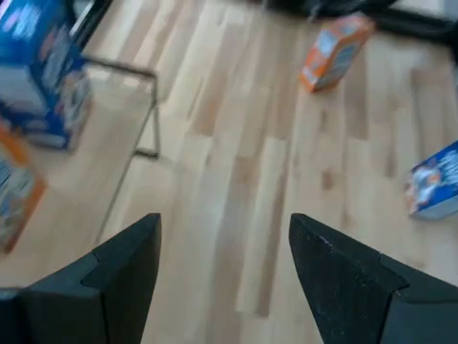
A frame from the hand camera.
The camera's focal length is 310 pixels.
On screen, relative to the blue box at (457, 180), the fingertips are lower.
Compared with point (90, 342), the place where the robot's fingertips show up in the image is higher.
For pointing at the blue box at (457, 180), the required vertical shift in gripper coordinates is down.
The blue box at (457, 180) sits 43.5 centimetres from the gripper's fingertips.
